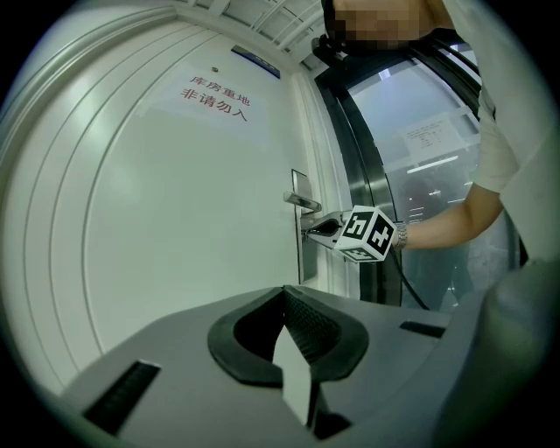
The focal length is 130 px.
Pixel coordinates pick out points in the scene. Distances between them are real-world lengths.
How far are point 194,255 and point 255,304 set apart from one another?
170 mm

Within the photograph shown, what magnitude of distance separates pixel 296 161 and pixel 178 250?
0.40 m

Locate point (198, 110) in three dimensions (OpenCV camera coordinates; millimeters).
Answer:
(-192, -260, 220)

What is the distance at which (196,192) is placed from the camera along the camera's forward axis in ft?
0.69

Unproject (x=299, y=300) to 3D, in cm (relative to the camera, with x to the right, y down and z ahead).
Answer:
(1.3, 5.6, 8.6)

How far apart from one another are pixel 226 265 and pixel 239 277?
0.117ft

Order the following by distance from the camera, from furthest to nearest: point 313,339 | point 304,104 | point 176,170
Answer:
1. point 304,104
2. point 176,170
3. point 313,339

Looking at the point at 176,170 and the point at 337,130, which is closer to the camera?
the point at 176,170

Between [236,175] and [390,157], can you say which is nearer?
[236,175]

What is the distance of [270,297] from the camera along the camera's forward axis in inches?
3.54

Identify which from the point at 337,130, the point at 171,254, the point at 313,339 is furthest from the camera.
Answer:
the point at 337,130

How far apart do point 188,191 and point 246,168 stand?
13.8 centimetres

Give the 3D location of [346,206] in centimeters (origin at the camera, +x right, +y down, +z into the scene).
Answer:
(27.2, -6.6, 51.2)

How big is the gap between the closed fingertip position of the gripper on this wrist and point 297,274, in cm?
23.9

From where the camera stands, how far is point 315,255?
0.38 metres

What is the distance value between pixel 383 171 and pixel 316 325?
0.83 metres

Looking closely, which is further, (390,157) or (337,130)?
(337,130)

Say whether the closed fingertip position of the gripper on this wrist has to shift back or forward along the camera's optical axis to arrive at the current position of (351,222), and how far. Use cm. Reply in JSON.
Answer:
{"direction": "forward", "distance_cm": 11.0}

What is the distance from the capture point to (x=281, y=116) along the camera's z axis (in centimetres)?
41.3

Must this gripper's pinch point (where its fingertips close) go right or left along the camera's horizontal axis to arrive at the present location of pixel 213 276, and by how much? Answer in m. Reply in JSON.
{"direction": "left", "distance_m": 0.126}

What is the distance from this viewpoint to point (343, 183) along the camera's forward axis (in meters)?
0.54

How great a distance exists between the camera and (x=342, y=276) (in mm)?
390

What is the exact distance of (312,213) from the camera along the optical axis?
0.37 metres

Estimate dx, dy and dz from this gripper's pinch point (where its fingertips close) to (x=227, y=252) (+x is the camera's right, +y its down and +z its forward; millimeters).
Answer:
(-106, 1, 121)

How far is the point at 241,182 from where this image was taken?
27.4 cm

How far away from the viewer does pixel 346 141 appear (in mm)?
690

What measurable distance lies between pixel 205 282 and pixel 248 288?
84 mm
